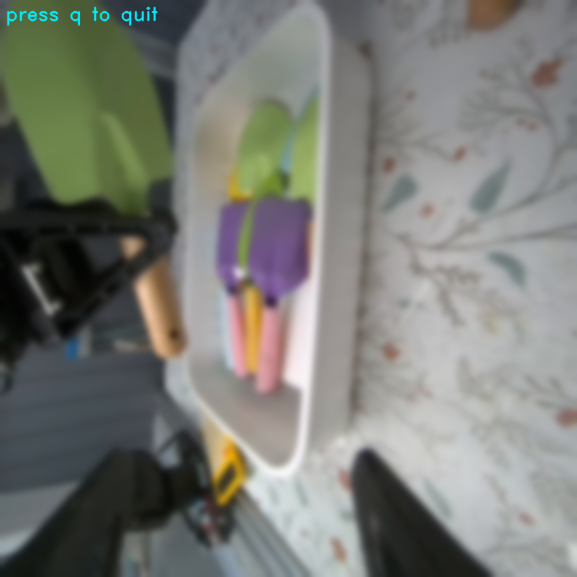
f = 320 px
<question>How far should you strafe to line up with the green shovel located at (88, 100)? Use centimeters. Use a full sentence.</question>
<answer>Centering the tool tip on the green shovel located at (88, 100) calls for a sideways translation of 7.8 centimetres to the left.</answer>
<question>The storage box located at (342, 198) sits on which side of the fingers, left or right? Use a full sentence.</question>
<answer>The lateral correction needed for the storage box located at (342, 198) is to the right.</answer>
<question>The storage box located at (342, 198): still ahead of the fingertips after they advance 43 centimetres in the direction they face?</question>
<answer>no</answer>
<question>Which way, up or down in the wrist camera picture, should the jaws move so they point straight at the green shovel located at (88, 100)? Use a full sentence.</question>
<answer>To point straight at the green shovel located at (88, 100), the robot's hand shifts in its camera picture up.</answer>
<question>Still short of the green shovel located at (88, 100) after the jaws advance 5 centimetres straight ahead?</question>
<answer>yes</answer>
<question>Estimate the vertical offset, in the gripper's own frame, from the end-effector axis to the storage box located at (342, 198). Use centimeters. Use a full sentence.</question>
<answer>To line the gripper up with the storage box located at (342, 198) in its own frame, it must move 3.4 centimetres up.</answer>
